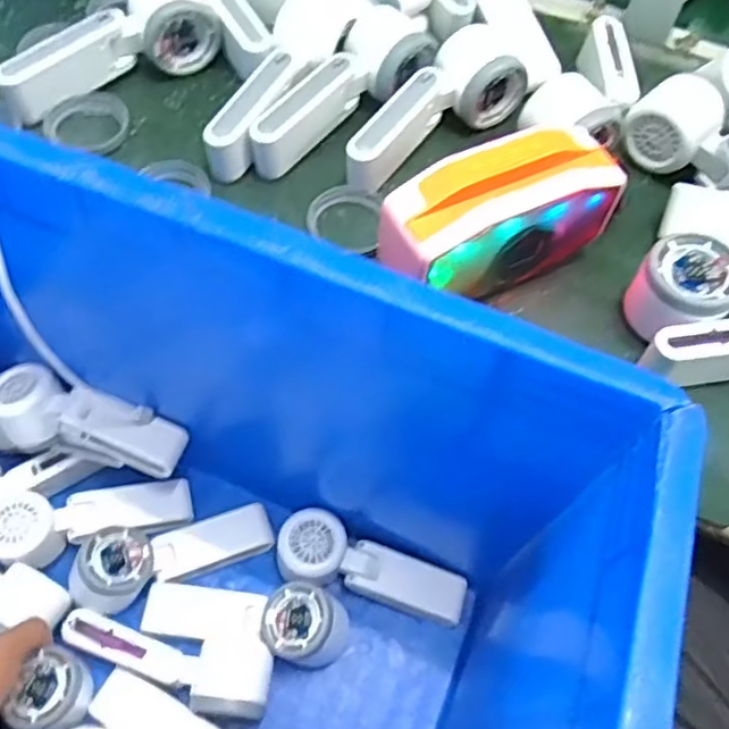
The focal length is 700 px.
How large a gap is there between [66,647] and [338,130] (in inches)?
17.67

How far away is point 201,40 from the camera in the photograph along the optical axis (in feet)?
1.773

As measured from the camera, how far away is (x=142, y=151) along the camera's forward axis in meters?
0.511

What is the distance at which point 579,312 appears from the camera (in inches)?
18.55

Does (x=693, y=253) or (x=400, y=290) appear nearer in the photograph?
(x=400, y=290)

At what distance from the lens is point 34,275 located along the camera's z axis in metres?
0.563

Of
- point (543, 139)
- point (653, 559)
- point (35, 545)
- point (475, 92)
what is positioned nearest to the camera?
point (653, 559)

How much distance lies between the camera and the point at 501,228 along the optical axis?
0.401m

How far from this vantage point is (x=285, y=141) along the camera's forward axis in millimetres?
486

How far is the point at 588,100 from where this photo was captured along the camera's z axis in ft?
1.635

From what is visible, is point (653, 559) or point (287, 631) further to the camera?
point (287, 631)

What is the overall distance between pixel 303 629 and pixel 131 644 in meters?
0.135

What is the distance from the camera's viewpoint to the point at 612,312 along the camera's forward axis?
1.532ft

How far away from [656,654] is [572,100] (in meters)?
0.379

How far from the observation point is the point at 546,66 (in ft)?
1.815

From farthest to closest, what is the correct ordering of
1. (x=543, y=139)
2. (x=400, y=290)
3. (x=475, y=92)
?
1. (x=475, y=92)
2. (x=543, y=139)
3. (x=400, y=290)

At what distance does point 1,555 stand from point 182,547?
0.142 metres

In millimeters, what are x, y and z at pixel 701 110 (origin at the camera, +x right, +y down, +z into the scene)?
(245, -184, 507)

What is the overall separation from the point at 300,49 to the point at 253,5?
61mm

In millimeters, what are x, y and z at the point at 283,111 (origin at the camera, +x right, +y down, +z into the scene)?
(-56, -175, 485)

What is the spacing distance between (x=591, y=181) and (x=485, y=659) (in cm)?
36.7

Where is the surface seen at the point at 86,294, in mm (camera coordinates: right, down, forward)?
(-233, -59, 586)

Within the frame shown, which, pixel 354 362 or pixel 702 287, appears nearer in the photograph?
pixel 702 287
